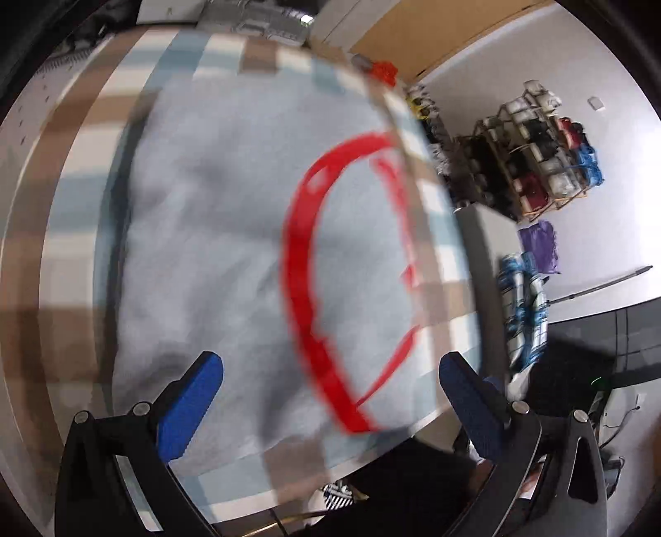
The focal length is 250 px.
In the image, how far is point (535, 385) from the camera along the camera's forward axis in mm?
220

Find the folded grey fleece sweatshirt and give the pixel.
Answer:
(215,256)

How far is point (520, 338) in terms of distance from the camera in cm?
42.0

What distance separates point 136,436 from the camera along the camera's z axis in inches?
1.93

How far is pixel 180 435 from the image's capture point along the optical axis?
0.07 meters
